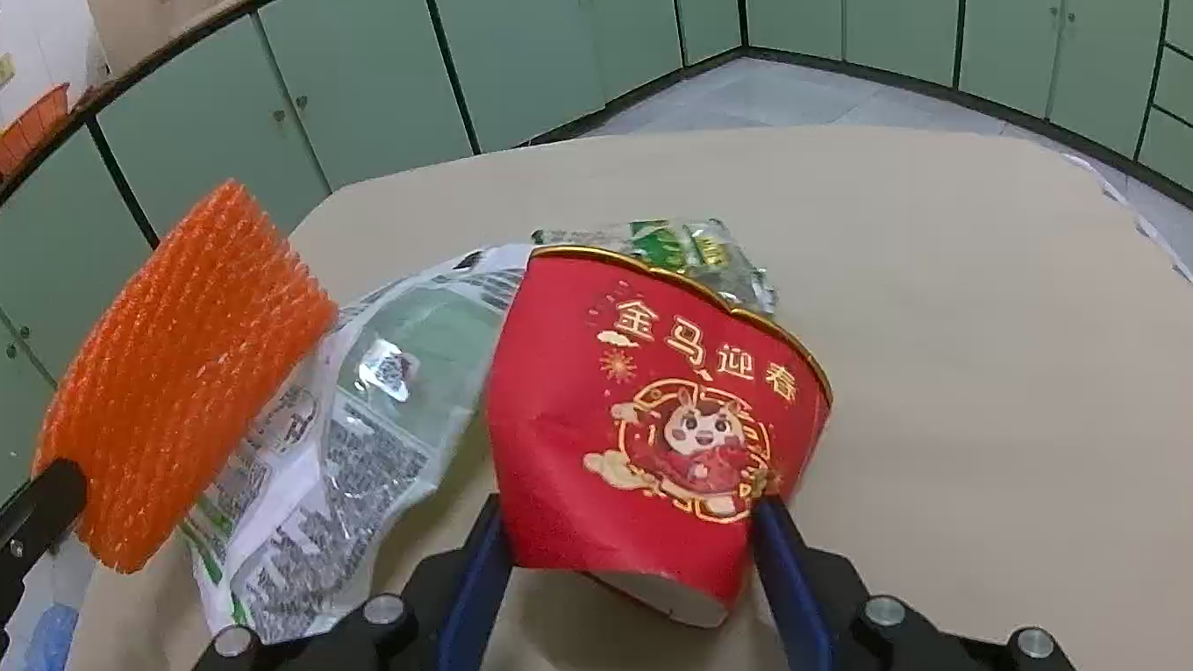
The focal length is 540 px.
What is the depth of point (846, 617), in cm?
7.6
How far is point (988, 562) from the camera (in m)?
0.12
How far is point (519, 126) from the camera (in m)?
1.43
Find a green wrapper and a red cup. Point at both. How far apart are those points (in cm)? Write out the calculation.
Green wrapper: at (695, 245), depth ≈ 19.2 cm
Red cup: at (651, 433), depth ≈ 11.2 cm
Difference in the image plane ≈ 6.2 cm
Depth difference = 19.2 - 11.2 = 8.0 cm
Total distance = √(difference in the image plane² + depth difference²) = √(6.2² + 8.0²) = 10.1 cm
